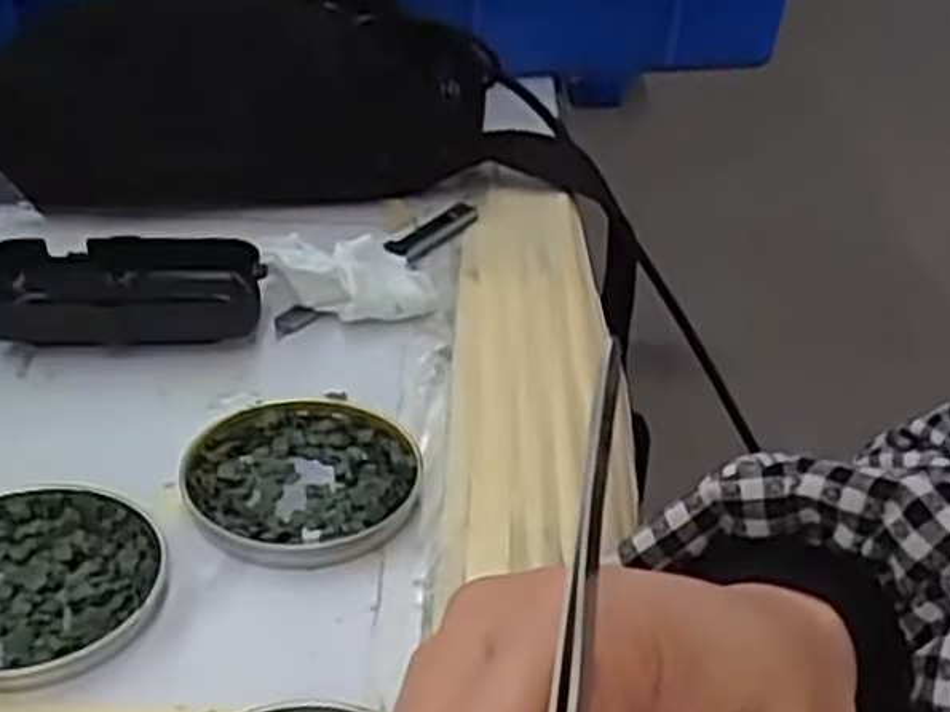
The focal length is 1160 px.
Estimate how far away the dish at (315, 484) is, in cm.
39.7
